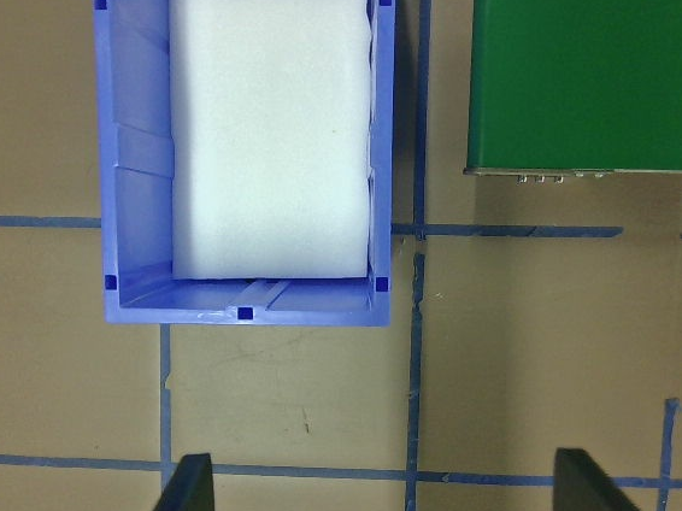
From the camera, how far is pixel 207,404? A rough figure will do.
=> It's roughly 0.54m from the lens.
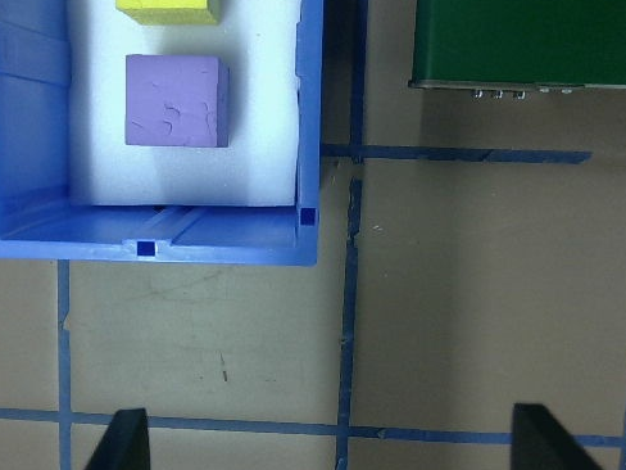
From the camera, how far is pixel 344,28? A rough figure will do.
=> It's roughly 0.46m from the lens.
